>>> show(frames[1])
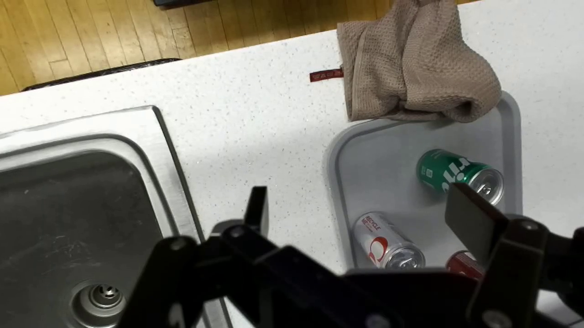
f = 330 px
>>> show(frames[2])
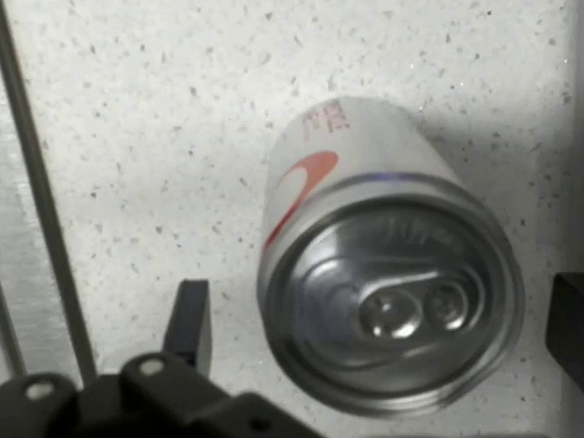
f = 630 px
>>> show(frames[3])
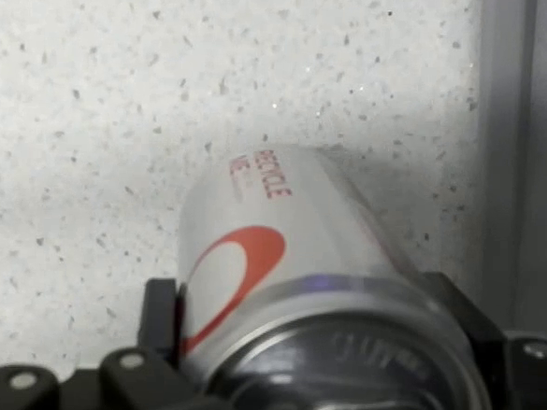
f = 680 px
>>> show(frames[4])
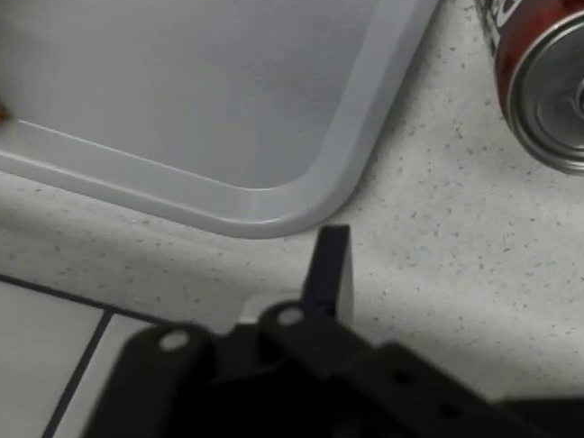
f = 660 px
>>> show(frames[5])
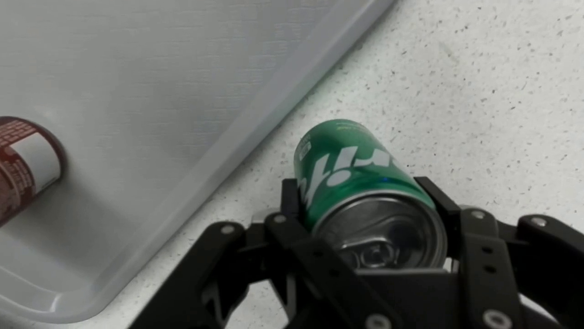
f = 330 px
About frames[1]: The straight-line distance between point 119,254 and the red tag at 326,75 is 455 mm.
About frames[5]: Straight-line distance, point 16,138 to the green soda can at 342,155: 195 mm.
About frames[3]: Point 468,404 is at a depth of 133 mm.
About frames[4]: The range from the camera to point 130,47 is 298 mm.
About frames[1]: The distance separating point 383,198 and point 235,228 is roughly 411 mm.
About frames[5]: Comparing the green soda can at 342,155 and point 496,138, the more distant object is point 496,138.
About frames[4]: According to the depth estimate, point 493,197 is 324 mm from the camera.
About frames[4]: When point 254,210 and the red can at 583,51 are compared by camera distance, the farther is point 254,210.
